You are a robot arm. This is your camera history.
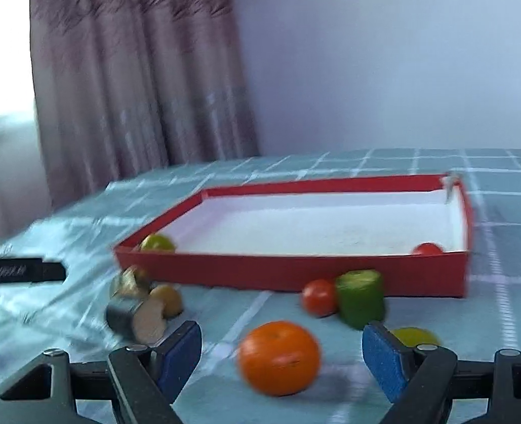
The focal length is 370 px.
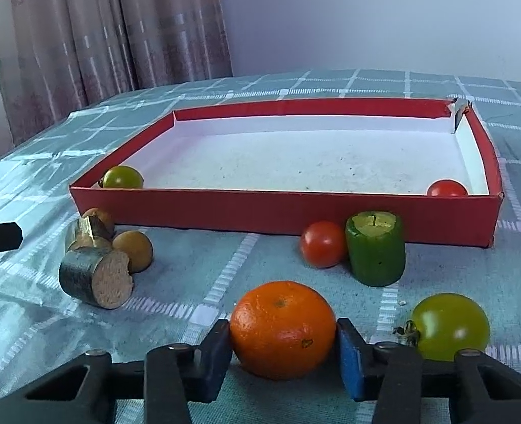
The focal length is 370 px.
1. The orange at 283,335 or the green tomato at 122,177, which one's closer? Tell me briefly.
The closer one is the orange.
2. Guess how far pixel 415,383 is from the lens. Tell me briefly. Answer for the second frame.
7.0 centimetres from the camera.
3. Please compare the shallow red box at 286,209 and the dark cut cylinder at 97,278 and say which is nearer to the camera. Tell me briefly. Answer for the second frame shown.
The nearer one is the dark cut cylinder.
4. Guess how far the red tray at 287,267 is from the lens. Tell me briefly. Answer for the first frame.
Maybe 27.2 centimetres.
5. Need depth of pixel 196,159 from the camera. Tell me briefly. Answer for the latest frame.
Estimated at 36.6 centimetres.
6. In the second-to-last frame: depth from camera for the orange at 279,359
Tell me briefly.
I'd say 18.0 centimetres.
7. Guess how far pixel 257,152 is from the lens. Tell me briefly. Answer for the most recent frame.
It's roughly 35.7 centimetres from the lens.
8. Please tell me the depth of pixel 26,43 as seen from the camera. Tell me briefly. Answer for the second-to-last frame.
97.7 centimetres from the camera.
